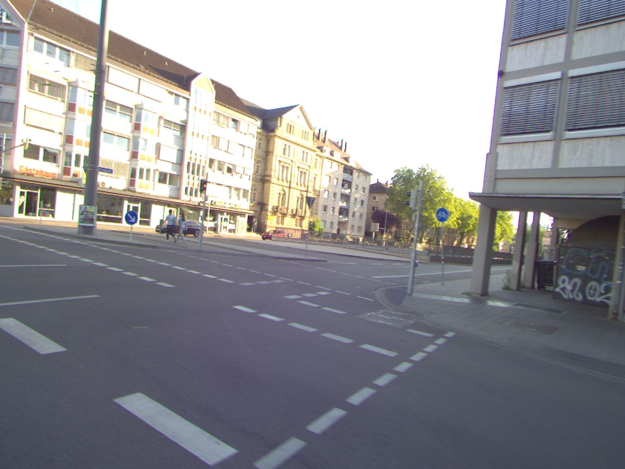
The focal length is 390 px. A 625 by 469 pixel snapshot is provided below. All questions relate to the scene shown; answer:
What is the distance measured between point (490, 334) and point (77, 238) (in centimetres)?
1604

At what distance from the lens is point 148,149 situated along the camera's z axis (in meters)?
46.0

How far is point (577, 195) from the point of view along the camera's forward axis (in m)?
9.99

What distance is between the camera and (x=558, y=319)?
10.1 m

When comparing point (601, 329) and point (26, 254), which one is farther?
point (26, 254)

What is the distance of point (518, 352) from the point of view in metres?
6.90

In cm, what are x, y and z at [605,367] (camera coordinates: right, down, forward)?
(477, 209, 647)

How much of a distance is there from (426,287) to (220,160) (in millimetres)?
41711

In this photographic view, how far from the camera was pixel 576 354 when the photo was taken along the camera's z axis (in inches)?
280

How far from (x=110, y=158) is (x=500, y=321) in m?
41.5

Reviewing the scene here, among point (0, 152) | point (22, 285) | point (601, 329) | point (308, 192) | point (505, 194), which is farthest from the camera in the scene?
point (308, 192)

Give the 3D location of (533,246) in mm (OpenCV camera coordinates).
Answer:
(10134, 565, 18260)

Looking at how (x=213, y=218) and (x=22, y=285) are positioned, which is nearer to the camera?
(x=22, y=285)

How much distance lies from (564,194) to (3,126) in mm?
40950

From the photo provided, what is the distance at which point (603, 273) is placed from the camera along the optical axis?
537 inches

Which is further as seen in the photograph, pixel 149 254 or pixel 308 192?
pixel 308 192

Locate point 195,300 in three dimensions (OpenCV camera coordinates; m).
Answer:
(-2.34, 1.27, 7.55)

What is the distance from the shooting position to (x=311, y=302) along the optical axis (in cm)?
908

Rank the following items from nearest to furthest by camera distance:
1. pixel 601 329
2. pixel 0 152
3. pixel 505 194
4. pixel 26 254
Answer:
1. pixel 601 329
2. pixel 26 254
3. pixel 505 194
4. pixel 0 152

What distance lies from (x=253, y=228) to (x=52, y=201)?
28.1m

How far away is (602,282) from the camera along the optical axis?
13632mm

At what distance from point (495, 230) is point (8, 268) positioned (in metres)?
13.9

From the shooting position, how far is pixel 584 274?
14.0 m
